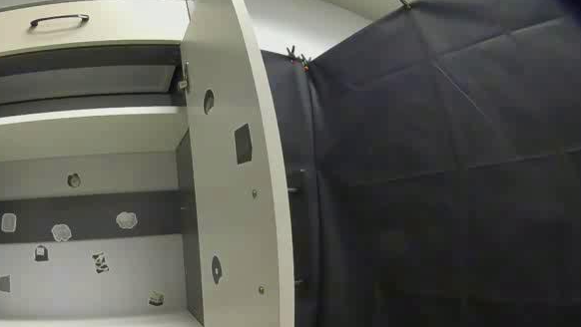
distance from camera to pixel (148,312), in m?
0.597 metres
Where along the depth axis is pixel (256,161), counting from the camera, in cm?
29.0 centimetres
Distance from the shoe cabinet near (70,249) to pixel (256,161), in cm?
57.6 centimetres
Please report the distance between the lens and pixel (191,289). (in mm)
616 millimetres
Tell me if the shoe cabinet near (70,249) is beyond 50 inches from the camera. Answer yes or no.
no
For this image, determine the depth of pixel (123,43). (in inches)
20.9 inches
